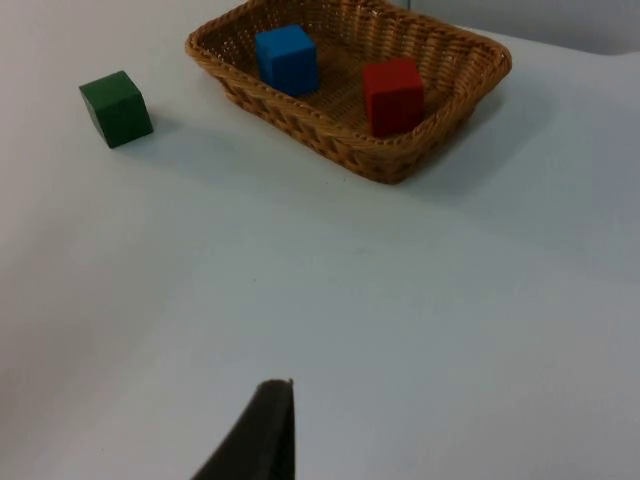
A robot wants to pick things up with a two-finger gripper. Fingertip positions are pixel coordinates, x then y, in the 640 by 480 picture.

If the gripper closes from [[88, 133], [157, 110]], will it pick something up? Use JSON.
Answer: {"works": true}

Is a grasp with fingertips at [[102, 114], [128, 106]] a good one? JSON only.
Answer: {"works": false, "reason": "too_narrow"}

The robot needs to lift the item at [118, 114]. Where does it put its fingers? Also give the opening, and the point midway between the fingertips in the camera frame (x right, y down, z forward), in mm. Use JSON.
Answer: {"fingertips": [[85, 127], [150, 102]], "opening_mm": 70, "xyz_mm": [-205, -146, 629]}

